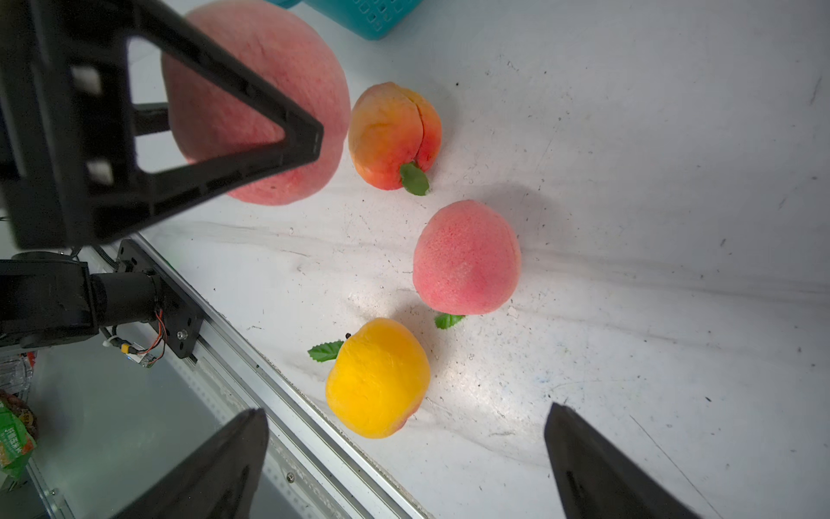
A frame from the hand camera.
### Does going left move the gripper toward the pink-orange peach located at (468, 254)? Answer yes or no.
no

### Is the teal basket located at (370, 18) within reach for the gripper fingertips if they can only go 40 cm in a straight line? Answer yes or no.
yes

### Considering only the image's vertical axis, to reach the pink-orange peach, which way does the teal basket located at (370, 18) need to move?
down

